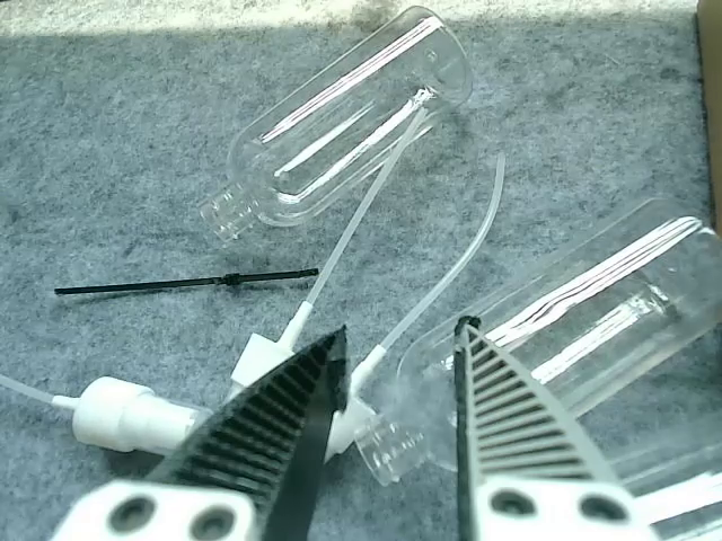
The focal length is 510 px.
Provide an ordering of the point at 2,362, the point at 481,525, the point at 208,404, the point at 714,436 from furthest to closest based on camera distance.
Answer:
the point at 2,362 > the point at 208,404 > the point at 714,436 > the point at 481,525

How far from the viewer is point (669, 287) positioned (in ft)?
0.546

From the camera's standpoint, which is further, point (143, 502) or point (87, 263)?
point (87, 263)

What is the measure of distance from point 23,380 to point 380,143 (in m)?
0.170

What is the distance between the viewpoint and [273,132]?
0.737ft

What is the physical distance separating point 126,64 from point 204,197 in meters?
0.102

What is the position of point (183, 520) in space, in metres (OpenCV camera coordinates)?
(-0.025, 0.035, 0.071)

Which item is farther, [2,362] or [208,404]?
[2,362]

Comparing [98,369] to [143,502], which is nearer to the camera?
[143,502]

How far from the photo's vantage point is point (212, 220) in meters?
0.210

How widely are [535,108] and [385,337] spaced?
0.111 metres

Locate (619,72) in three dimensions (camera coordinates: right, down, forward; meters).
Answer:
(0.103, -0.079, 0.204)

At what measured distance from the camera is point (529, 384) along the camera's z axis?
0.112 m

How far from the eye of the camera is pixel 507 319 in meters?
0.172

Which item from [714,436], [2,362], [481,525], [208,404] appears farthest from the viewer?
[2,362]

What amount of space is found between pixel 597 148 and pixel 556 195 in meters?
0.026

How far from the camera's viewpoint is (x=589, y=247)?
6.97 inches

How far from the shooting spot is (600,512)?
0.077 m

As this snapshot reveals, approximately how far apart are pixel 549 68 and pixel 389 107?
6.8cm

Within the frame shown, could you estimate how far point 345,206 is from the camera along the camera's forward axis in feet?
0.664

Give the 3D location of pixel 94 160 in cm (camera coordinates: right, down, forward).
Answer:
(-12.5, -5.1, 23.9)

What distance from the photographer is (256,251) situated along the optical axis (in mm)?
202

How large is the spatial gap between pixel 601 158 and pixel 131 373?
0.193 metres
